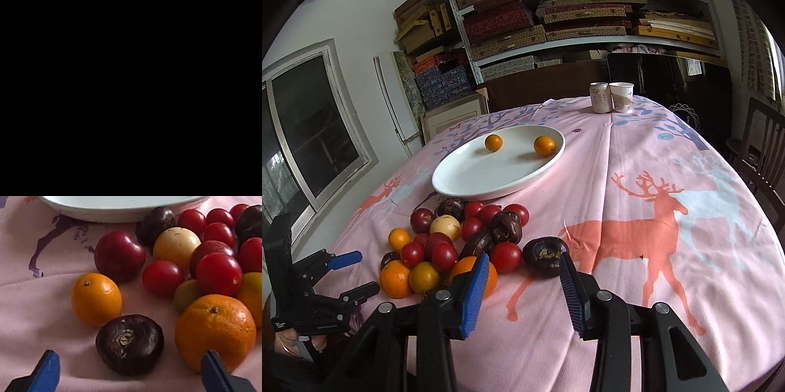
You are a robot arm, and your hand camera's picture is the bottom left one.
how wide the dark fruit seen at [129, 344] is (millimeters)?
I'd say 40 mm.

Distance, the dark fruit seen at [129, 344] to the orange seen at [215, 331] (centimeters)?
I get 5.0 cm.

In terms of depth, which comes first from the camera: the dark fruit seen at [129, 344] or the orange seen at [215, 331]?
The orange is closest.

